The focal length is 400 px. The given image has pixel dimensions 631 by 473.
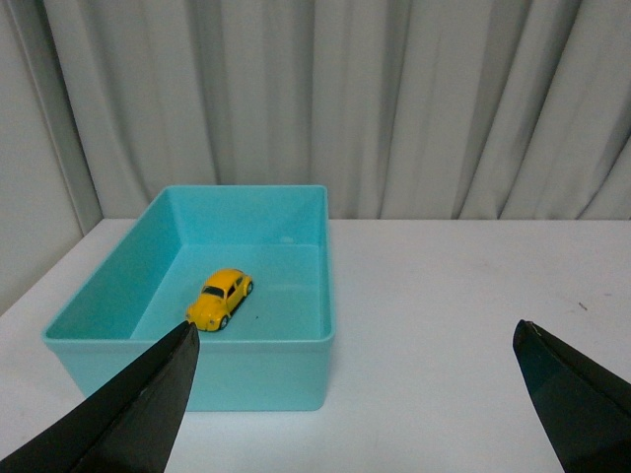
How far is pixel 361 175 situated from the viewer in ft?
2.054

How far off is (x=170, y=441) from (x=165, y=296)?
0.456m

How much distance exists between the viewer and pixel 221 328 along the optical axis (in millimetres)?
461

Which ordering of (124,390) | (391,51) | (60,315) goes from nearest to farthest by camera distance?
(124,390) < (60,315) < (391,51)

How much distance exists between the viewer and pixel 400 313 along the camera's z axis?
49.8 centimetres

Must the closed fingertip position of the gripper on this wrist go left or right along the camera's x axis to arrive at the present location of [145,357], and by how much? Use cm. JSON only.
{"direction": "left", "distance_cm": 4.5}

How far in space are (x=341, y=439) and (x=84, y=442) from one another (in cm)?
33.0

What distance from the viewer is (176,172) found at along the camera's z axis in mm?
613

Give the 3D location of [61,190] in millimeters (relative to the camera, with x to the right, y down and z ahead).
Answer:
(-382, -78, 587)

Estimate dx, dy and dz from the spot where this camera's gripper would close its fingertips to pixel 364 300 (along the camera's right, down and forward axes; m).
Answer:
(0.056, 0.055, 0.418)

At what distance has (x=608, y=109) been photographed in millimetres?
566

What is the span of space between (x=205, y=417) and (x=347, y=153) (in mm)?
414

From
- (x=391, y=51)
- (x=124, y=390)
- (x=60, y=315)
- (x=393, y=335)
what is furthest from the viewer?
(x=391, y=51)

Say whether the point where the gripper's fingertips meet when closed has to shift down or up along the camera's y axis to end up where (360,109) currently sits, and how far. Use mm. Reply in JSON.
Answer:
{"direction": "up", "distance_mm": 214}

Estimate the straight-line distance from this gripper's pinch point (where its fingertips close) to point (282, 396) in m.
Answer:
0.288

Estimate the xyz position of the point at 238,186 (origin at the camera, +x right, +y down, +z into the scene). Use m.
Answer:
(-0.110, -0.079, 0.560)

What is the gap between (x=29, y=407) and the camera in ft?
1.219

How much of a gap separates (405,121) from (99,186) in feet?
1.607

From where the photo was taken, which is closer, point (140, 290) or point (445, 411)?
point (445, 411)

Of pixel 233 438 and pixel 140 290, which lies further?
pixel 140 290

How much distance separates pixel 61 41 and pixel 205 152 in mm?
229

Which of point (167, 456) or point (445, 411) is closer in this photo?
point (167, 456)

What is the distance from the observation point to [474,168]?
634mm

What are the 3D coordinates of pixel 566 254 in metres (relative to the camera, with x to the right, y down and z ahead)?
(0.405, 0.020, 0.629)

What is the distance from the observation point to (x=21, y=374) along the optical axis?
1.326ft

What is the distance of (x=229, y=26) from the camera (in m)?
0.513

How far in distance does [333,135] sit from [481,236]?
31.4 centimetres
